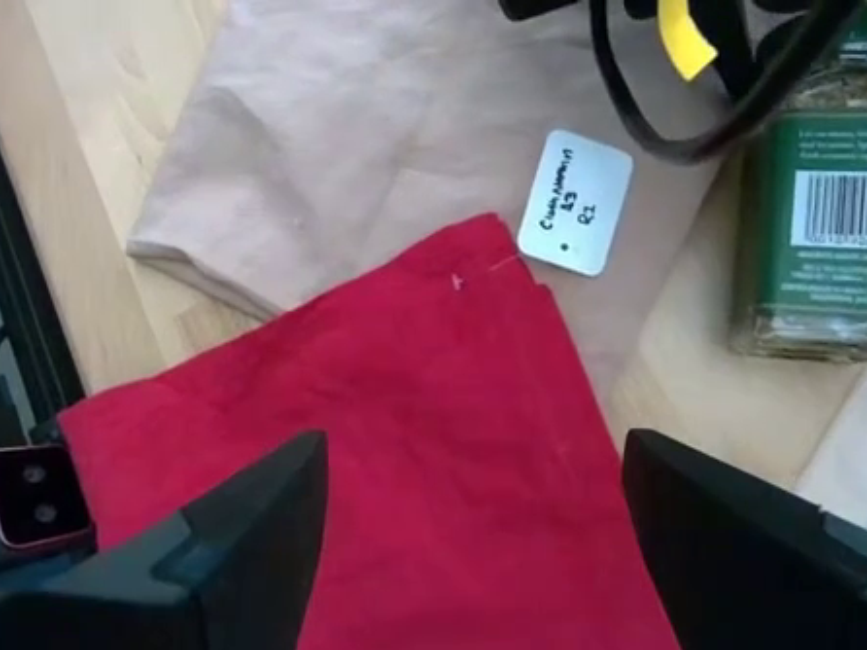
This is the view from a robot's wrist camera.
Question: What would you say the width of the white label card @ (572,205) is in inches?
Answer: Approximately 1.4 in

Question: How far from the camera would you say the white label card @ (572,205) is in inches?
Answer: Approximately 9.5 in

